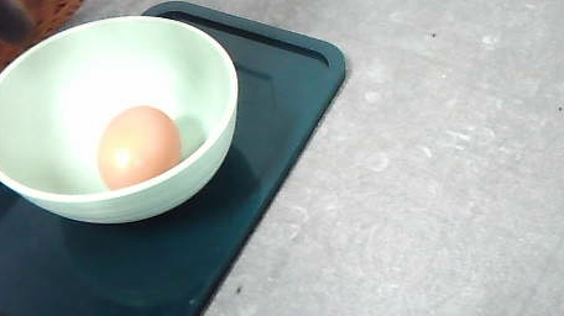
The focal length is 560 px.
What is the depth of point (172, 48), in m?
0.329
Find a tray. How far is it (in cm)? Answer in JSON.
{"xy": [95, 303], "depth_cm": 29.2}
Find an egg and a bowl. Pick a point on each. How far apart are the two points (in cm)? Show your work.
Egg: pixel (139, 146), depth ≈ 30.4 cm
Bowl: pixel (46, 111), depth ≈ 32.2 cm
Gap across the image ≈ 6.3 cm
Depth gap = 32.2 - 30.4 = 1.8 cm
Straight-line distance = sqrt(gap across the image^2 + depth gap^2) = sqrt(6.3^2 + 1.8^2) = 6.6 cm
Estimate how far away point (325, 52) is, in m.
0.390
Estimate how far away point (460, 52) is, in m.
0.401
